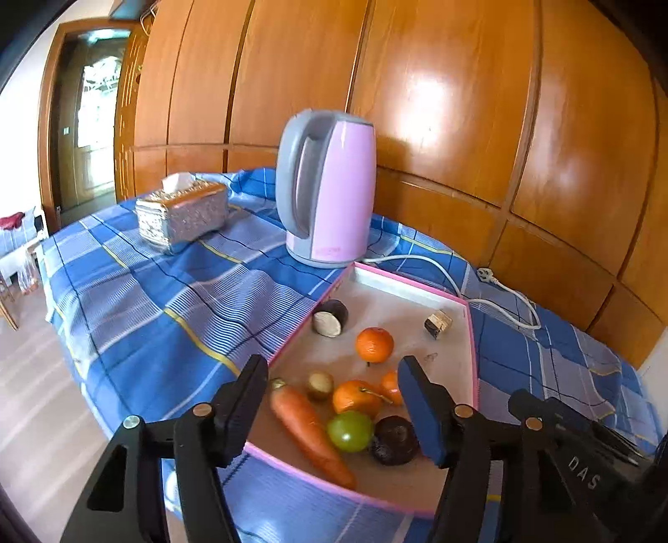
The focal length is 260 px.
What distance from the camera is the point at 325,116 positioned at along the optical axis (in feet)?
0.91

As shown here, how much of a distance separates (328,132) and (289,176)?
0.289 feet

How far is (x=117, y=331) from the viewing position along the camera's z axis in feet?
0.73

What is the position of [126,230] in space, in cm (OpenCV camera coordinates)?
(-47.7, -14.0, 44.0)

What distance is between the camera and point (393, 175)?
0.51 meters

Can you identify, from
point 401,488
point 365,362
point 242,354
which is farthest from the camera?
point 365,362

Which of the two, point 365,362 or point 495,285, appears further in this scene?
point 495,285

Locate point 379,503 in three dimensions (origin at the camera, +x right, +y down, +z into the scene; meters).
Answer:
(0.031, 0.138, 0.121)

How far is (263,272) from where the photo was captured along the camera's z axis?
367 mm

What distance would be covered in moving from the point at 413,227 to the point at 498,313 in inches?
10.55

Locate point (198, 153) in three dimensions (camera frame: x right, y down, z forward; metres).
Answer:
(-0.451, -0.464, 0.692)

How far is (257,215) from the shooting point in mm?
547

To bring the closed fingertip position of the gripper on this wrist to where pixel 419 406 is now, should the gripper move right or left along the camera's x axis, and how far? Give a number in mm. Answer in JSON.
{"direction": "right", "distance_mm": 33}

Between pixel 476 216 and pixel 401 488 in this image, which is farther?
pixel 476 216

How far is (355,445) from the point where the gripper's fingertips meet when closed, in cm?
8.0

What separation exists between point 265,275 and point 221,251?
4.82 inches

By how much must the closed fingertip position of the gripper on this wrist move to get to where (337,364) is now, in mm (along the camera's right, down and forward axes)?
(5, 39, 122)

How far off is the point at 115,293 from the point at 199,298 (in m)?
0.14

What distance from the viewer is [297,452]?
0.17 m

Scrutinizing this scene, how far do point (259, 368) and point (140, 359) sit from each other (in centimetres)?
19.9

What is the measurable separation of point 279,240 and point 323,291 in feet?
0.56

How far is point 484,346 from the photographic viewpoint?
0.32 m

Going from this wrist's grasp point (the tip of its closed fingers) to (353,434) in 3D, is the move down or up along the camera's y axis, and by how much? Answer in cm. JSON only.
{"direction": "down", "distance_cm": 6.5}

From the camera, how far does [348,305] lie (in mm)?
335

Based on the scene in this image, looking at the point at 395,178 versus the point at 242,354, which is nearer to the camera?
the point at 242,354

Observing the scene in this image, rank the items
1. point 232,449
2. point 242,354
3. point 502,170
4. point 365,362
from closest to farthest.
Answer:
1. point 232,449
2. point 242,354
3. point 365,362
4. point 502,170

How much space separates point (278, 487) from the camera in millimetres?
145
